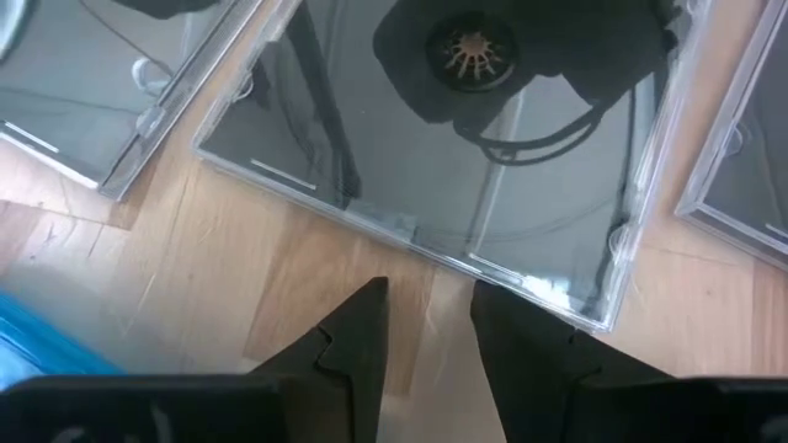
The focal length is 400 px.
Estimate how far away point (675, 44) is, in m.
0.117
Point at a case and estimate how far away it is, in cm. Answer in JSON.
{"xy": [436, 159], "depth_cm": 11.0}
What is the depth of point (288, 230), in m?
0.107
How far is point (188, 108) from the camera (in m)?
0.115
